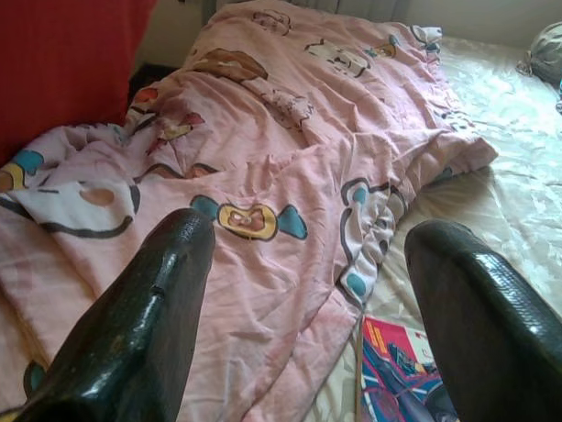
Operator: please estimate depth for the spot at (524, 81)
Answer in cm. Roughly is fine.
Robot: around 115cm
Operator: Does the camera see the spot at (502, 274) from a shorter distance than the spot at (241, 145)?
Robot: yes
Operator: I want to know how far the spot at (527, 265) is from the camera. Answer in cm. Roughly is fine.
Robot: around 56cm
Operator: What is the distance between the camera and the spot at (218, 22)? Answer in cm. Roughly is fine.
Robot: around 107cm
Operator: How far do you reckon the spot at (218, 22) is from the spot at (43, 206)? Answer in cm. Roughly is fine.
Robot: around 93cm
